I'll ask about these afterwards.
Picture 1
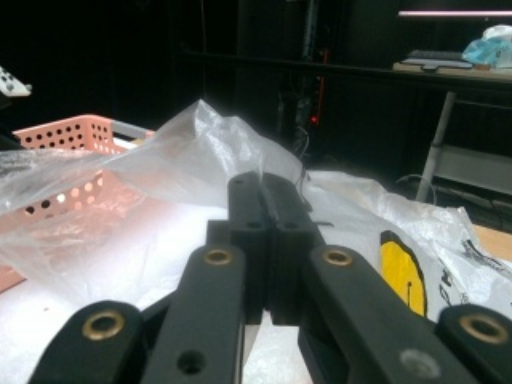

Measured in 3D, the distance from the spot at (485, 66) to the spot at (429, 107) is 0.48 m.
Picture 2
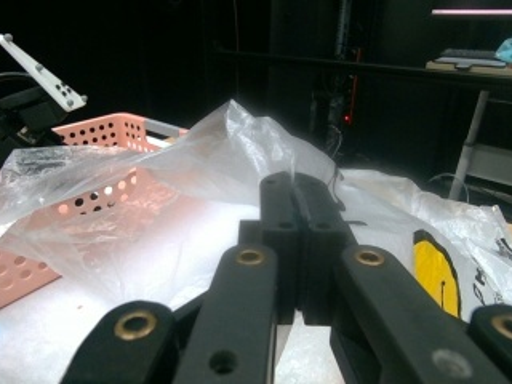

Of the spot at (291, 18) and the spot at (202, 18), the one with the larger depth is the spot at (291, 18).
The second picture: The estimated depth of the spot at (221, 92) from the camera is 1.43 m.
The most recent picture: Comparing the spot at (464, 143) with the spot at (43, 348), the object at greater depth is the spot at (464, 143).
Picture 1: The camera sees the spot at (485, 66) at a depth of 1.06 m.
